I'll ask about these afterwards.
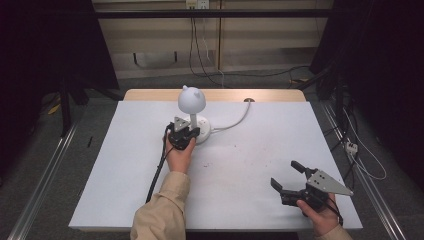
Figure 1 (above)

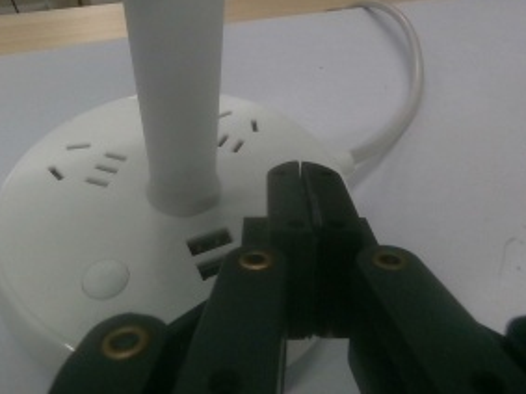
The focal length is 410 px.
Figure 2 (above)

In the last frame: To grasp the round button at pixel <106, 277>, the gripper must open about 1.2 cm.
